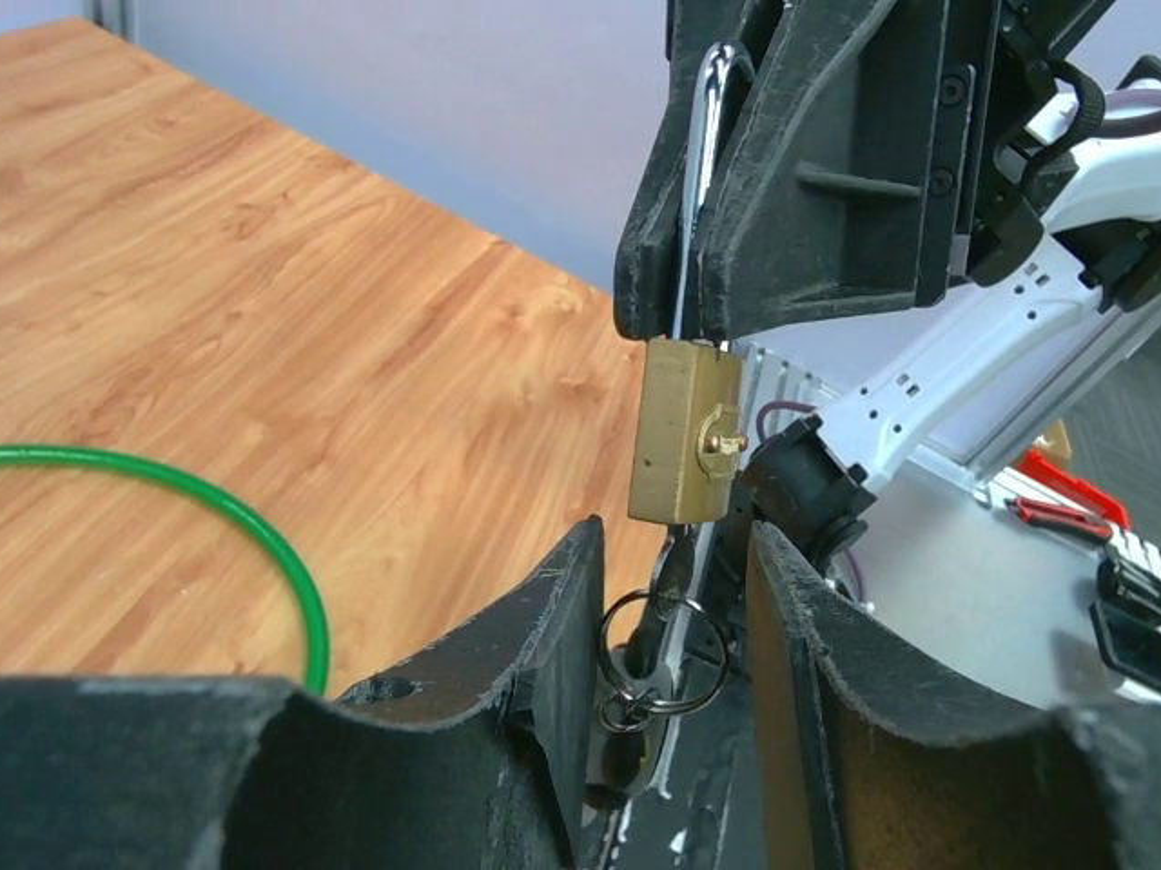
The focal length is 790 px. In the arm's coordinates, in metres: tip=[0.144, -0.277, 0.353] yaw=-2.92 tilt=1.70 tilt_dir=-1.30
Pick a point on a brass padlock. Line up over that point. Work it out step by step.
Brass padlock: pixel (679, 435)
Going straight down, the gripper lands: below the image
Offset right in the image ≈ -0.015 m
Offset up in the image ≈ -0.016 m, after correcting for the viewing angle (in raw pixels, the point is above the landing spot)
Image right, in the arm's axes = (cos(yaw), sin(yaw)) = (cos(-2.92), sin(-2.92)) = (-0.976, -0.220)
Image up, in the arm's axes = (-sin(yaw), cos(yaw)) = (0.220, -0.976)
Move = offset right · image right + offset up · image up = -0.015 · (-0.976, -0.220) + (-0.016) · (0.220, -0.976) = (0.011, 0.019) m
Target = tip + move = (0.144, -0.277) + (0.011, 0.019) = (0.155, -0.258) m
Length of the move = √(0.011² + 0.019²) = 0.022 m
Already lined up (within 0.02 m)? 0.022 ≥ 0.02, so no
